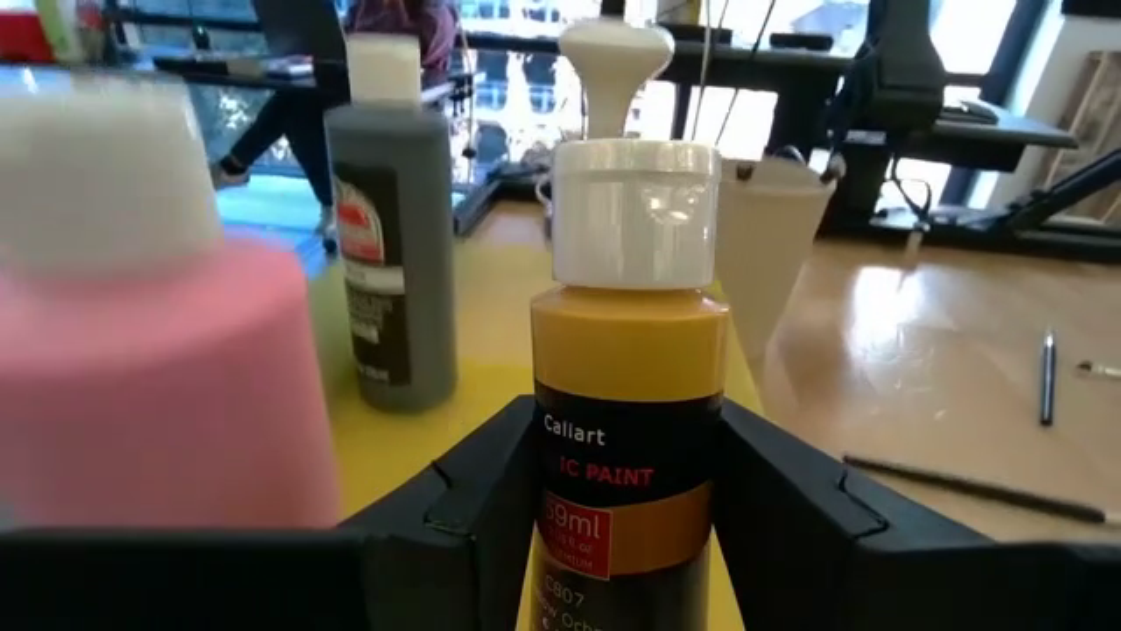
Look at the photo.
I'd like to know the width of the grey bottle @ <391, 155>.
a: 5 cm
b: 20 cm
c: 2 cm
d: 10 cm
a
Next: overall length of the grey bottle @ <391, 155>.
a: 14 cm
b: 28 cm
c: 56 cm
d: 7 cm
a
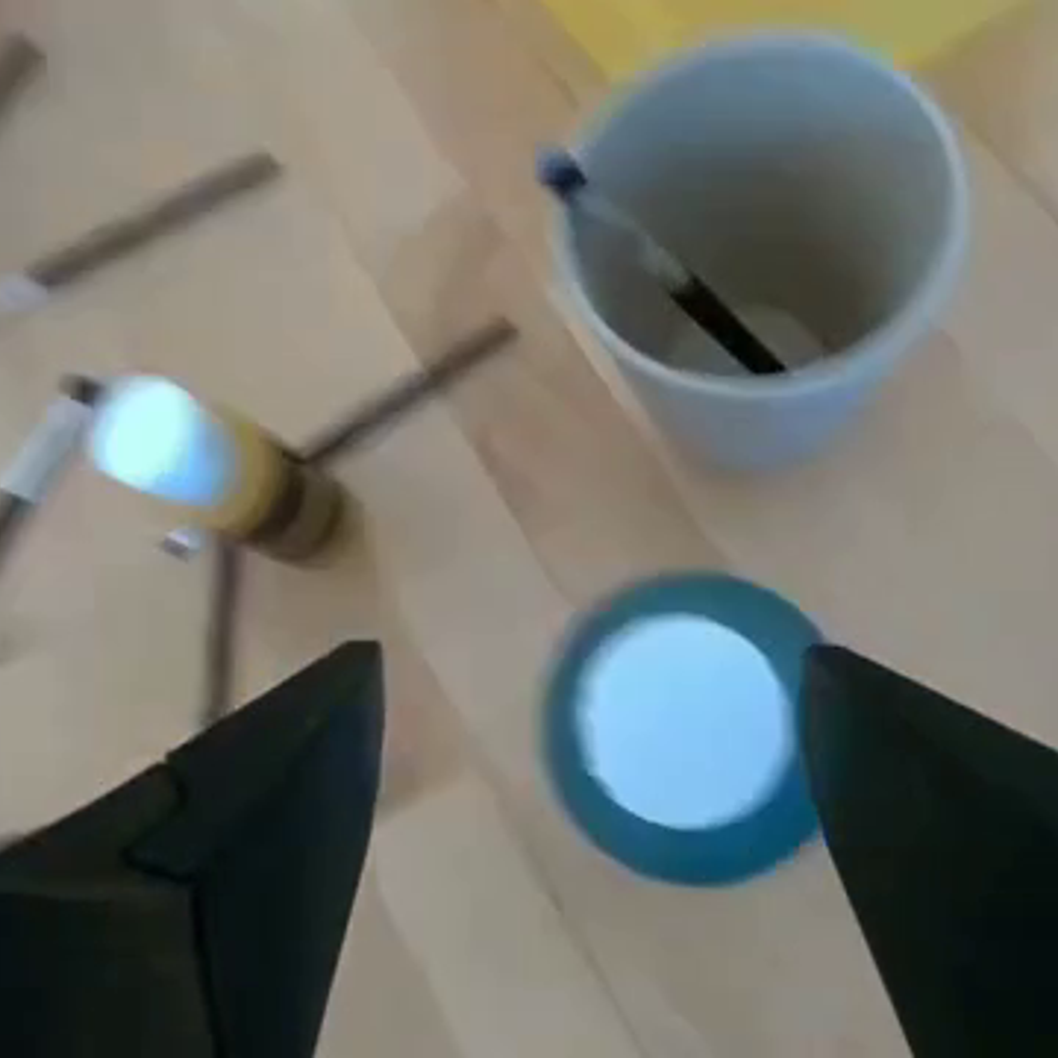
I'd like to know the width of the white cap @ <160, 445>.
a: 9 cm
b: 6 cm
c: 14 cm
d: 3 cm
d
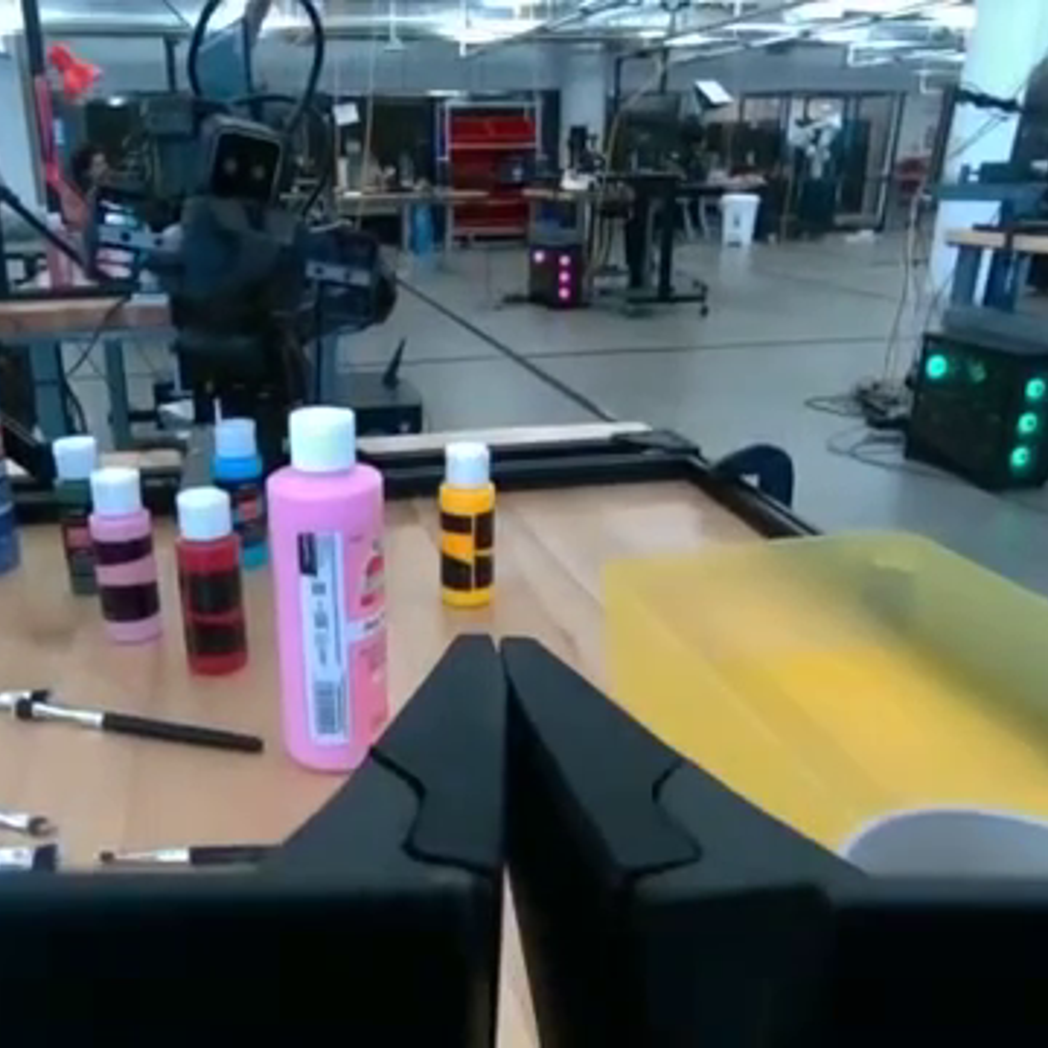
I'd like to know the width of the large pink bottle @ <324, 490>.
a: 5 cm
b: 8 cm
a
